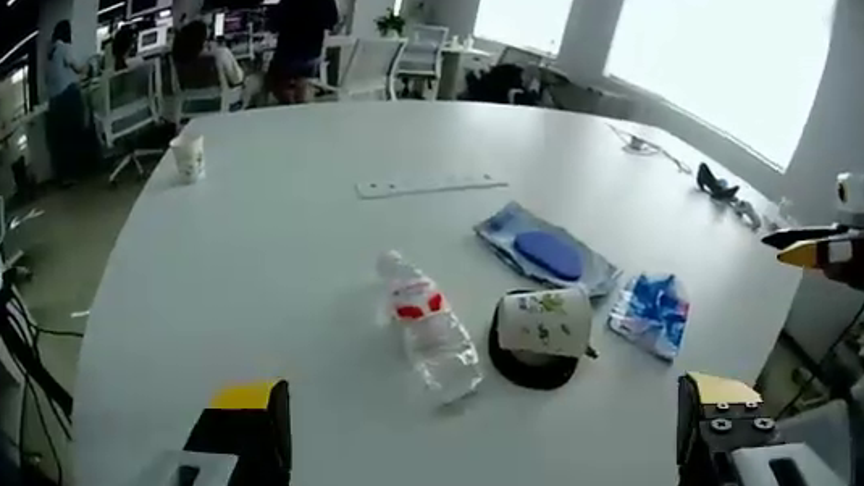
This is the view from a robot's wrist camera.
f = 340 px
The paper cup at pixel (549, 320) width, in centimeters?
6.0 cm.

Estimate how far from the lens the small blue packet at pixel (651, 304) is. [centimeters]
42.1 cm.

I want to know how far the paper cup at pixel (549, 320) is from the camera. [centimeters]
30.4 cm.

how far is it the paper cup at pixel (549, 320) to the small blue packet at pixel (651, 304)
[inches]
8.3 in.

